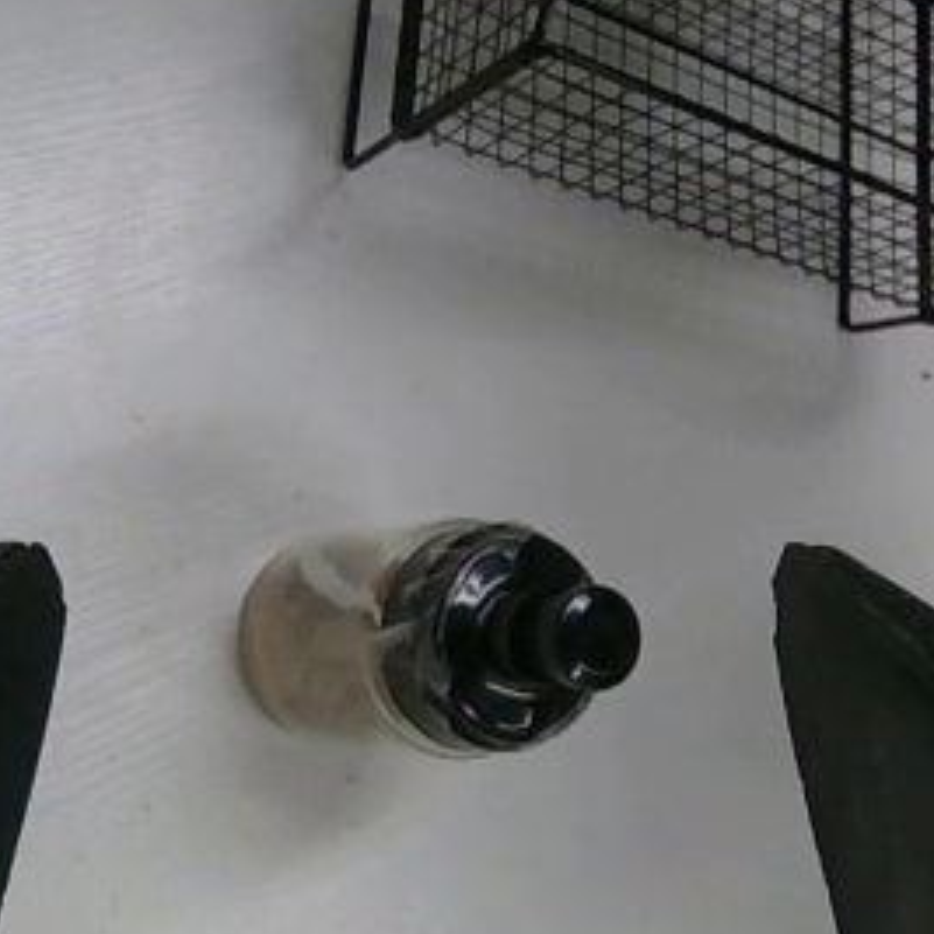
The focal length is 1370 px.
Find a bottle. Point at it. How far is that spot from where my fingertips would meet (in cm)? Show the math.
Where the fingertips would meet: pixel (413, 571), depth ≈ 14.9 cm
Bottle: pixel (463, 638), depth ≈ 33.5 cm
Ahead = object depth − fingertip depth = 33.5 − 14.9 = 18.6 cm
Right of the fingertips ≈ 0.5 cm
Down from the fingertips ≈ 3.7 cm
Total distance = √(ahead² + right² + down²) = √(18.6² + 0.5² + 3.7²) = 19.0 cm
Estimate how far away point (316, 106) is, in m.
0.465
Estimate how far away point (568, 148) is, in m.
0.520
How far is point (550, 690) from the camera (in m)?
0.337
